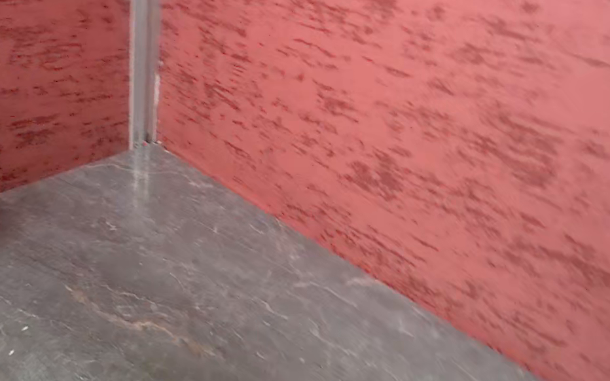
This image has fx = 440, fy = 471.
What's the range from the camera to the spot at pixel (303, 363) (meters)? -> 0.440 meters
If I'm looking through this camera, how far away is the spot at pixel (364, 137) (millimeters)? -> 561 millimeters
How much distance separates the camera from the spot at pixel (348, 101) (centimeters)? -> 56.1 centimeters
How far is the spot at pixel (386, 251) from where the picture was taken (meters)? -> 0.586 meters
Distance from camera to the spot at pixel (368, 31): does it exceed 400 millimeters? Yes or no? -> Yes
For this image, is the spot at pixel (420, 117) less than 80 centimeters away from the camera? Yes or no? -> Yes
